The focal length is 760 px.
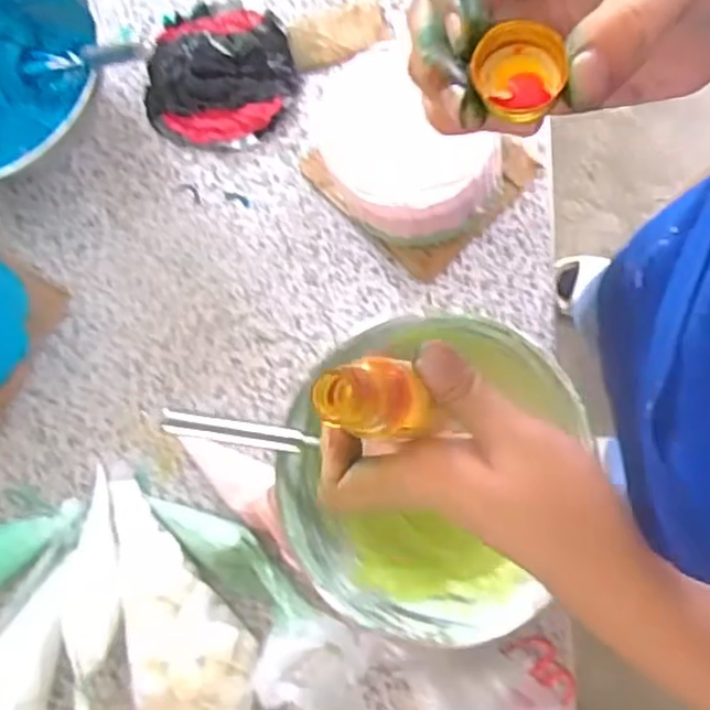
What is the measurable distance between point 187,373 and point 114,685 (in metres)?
0.275

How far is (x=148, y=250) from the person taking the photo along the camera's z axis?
75.1 cm

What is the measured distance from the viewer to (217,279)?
2.422 ft

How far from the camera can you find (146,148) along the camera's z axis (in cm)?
76.5

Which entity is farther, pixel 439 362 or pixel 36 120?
pixel 36 120

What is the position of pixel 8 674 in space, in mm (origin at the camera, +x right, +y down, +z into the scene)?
(-288, 263, 690)

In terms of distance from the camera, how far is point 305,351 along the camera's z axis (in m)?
0.718

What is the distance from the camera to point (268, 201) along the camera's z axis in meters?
0.739

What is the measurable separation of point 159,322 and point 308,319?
0.472 feet

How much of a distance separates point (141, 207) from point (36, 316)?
0.146m

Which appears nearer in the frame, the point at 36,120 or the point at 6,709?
the point at 6,709

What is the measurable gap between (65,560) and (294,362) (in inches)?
10.51

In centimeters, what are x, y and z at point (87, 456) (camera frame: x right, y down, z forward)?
(-24.6, 9.2, 74.1)

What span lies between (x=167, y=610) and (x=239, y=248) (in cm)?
32.3

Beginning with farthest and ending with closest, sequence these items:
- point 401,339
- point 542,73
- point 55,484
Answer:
point 55,484 → point 401,339 → point 542,73

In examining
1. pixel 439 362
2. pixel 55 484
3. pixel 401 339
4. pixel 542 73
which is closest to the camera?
pixel 542 73

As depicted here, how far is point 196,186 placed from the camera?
29.55 inches

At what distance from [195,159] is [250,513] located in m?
0.345

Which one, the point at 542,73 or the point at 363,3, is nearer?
the point at 542,73

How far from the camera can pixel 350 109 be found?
62.9cm

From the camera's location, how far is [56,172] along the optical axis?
77.6 centimetres

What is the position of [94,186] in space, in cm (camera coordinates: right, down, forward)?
(-25.9, -16.9, 76.8)

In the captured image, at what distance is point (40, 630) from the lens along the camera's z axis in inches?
27.68
